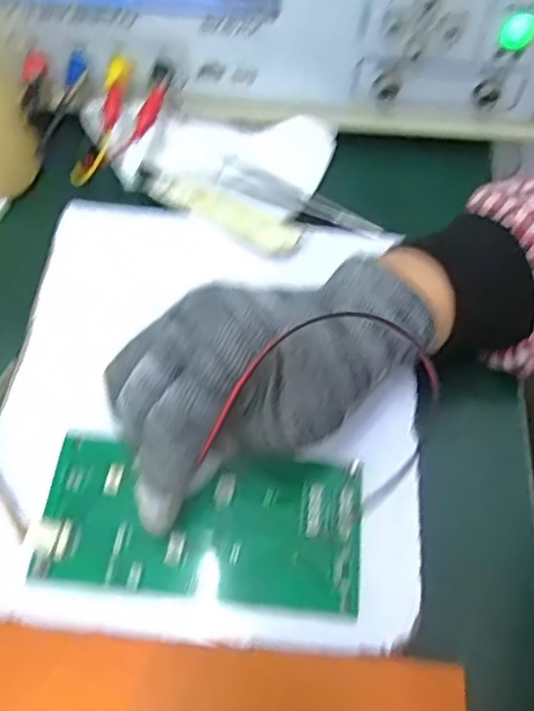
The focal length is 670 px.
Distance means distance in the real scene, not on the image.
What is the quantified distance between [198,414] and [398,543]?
113 millimetres

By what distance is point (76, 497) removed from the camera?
29.0 centimetres

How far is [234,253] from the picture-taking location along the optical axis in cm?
36.2

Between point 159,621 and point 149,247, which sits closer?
point 159,621

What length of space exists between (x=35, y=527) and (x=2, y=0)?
0.928 ft

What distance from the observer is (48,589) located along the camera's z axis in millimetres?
275

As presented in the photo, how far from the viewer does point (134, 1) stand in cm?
35.8

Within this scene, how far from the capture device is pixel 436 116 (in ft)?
1.32

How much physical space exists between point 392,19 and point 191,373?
237 mm

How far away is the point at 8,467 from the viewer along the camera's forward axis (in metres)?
0.30

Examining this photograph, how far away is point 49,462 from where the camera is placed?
298 millimetres

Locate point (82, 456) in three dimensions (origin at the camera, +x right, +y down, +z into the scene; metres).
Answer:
(-0.082, 0.045, 0.301)

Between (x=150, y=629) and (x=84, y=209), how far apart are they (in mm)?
220

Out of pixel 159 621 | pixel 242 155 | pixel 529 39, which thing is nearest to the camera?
pixel 159 621

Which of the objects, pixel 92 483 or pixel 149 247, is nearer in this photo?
pixel 92 483

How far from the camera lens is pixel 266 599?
27.8 centimetres

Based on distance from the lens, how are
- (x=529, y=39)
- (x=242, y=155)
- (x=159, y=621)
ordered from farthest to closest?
(x=242, y=155) → (x=529, y=39) → (x=159, y=621)

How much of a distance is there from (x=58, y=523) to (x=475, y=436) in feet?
0.71

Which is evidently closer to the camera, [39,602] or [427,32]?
[39,602]

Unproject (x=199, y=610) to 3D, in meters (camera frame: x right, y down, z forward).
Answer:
(-0.027, 0.103, 0.275)

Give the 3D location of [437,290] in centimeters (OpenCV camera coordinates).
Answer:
(7.4, -2.8, 28.8)

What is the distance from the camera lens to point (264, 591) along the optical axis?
27.9 cm

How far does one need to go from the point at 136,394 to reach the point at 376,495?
11.8cm
